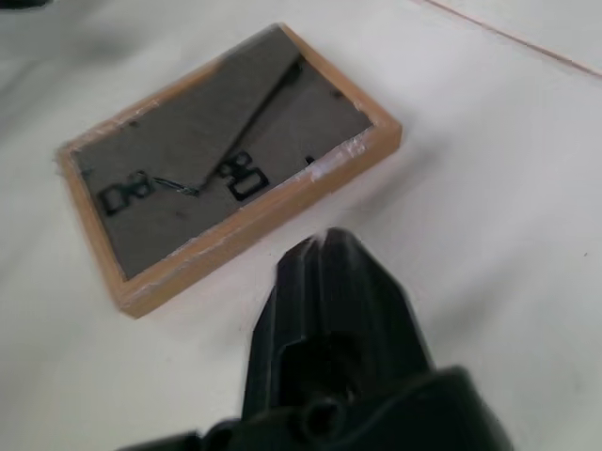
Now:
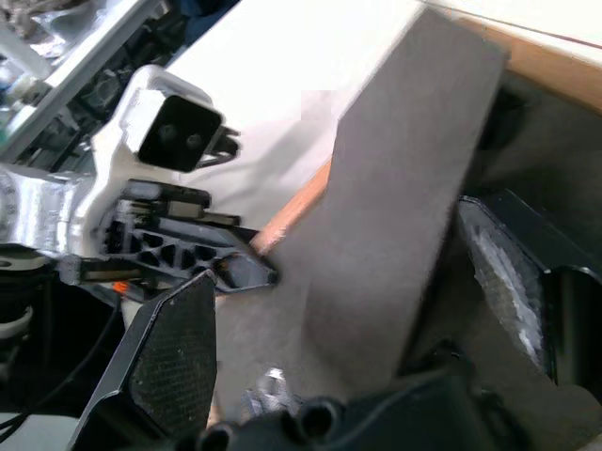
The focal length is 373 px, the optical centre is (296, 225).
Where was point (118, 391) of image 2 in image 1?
out of view
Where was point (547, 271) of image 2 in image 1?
on the gripper
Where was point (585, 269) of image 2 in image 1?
on the gripper
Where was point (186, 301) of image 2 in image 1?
on the gripper
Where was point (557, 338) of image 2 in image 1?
on the gripper
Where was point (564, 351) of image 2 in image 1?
on the gripper
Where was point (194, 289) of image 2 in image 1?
on the gripper
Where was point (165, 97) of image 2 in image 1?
out of view
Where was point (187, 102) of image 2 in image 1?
out of view
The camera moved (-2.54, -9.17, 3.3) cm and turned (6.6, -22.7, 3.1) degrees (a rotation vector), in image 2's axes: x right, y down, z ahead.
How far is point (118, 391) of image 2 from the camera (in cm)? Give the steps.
In image 1: out of view, so can't triangulate
Depth ≈ 6.1 cm
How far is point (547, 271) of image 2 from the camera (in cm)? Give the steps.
In image 1: it moves with the camera, so can't triangulate
Depth ≈ 5.9 cm
